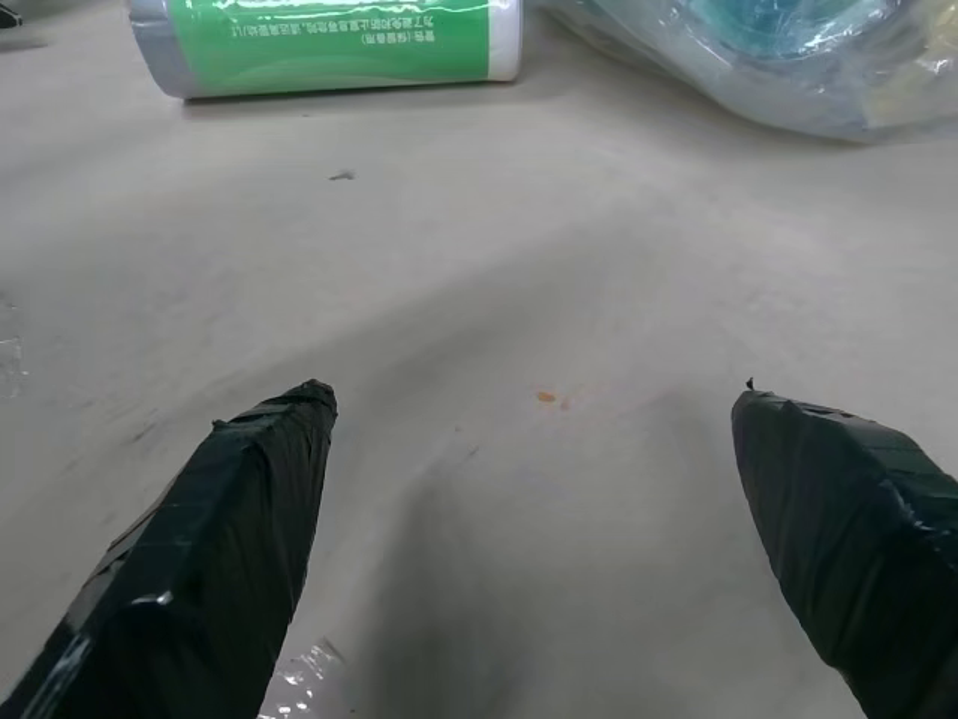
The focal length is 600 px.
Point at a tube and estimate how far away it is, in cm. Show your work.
Pixel: (322, 42)
Edges: (139, 50), (520, 50)
Size in the image = 520 - 139 = 381 px
Physical size ≈ 14.5 cm
Depth = focal length × physical size / size in the image = 600 × 14.5 / 381 = 22.8 cm
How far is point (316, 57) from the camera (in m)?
0.226
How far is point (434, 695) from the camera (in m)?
0.094
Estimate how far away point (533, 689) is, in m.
0.093
